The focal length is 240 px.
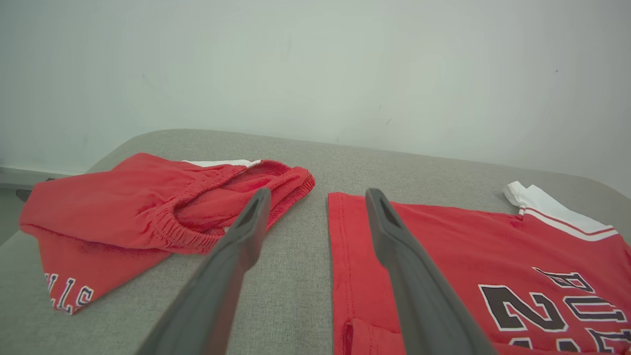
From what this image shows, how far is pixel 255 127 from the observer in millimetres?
593

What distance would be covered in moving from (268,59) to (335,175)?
0.32 metres

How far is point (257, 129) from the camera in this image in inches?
23.48

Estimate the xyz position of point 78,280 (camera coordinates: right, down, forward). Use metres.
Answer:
(-0.169, 0.080, 0.167)

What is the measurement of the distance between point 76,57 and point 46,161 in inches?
13.24

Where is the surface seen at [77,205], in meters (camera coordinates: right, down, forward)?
(-0.192, 0.029, 0.191)

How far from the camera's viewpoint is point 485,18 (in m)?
0.48

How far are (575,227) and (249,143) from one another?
1.543ft

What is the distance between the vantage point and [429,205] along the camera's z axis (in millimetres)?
297

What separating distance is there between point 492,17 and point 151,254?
693mm

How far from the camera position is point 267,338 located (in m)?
0.17

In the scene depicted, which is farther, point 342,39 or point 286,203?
point 342,39

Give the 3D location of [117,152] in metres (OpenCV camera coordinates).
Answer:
(-0.290, -0.027, 0.353)

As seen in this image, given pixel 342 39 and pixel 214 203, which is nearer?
pixel 214 203

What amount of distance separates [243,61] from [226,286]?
532 millimetres

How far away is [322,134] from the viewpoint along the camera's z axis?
0.61 metres

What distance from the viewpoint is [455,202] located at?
1.065 feet

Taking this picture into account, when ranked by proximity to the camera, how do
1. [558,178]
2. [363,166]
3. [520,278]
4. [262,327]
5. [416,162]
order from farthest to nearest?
[558,178] > [416,162] > [363,166] > [520,278] > [262,327]

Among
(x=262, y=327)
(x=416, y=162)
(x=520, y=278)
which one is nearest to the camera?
(x=262, y=327)

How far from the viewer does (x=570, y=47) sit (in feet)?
1.68

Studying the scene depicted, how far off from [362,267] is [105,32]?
64.1 cm

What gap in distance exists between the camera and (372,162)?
0.39m

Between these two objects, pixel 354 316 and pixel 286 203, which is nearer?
pixel 354 316
